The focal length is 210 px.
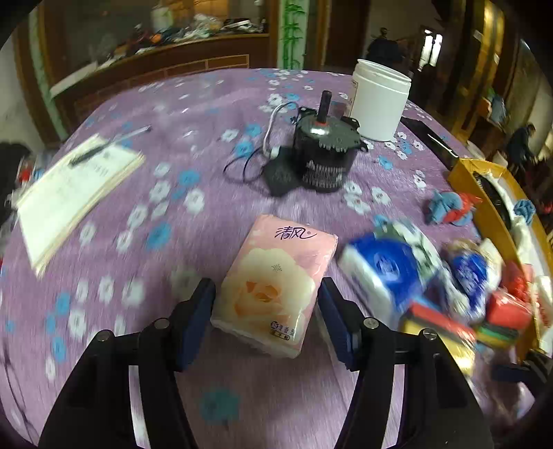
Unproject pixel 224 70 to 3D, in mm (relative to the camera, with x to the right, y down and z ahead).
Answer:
(-97, -370, 402)

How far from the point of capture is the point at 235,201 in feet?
0.58

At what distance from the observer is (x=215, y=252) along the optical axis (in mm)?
150

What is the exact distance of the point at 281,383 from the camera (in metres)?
0.10

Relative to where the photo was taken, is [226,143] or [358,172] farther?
[226,143]

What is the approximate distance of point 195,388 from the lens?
94mm

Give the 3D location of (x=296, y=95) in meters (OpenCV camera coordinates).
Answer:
(0.055, -0.236, 0.330)

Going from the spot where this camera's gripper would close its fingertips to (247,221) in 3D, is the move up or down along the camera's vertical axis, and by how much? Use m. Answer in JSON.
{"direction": "up", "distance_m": 0.038}

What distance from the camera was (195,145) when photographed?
8.99 inches

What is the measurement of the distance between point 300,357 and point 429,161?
32.1cm

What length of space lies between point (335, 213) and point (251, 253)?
0.314 ft

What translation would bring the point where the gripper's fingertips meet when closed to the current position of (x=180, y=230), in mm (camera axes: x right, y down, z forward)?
(-67, -31, 28)

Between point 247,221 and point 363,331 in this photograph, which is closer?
point 363,331

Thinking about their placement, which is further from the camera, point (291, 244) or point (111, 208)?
point (111, 208)

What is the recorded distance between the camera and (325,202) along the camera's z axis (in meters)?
0.18

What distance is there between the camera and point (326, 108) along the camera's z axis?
14.6cm

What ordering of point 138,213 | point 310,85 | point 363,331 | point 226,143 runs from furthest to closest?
1. point 310,85
2. point 226,143
3. point 138,213
4. point 363,331

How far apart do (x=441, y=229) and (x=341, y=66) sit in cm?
513.3

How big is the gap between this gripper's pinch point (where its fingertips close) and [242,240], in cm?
4.0

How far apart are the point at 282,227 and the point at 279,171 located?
71 mm

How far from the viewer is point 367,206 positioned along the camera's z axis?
7.05 inches

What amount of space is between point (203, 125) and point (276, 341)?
269 mm

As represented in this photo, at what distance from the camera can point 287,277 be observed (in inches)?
4.07

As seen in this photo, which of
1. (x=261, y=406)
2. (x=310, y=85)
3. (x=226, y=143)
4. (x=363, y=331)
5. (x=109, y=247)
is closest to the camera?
(x=363, y=331)

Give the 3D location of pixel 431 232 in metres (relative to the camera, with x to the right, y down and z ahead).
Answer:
(0.165, 0.006, 0.166)

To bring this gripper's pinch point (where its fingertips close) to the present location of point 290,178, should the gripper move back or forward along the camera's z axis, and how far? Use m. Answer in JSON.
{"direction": "forward", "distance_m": 0.043}

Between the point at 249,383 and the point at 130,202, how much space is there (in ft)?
0.60
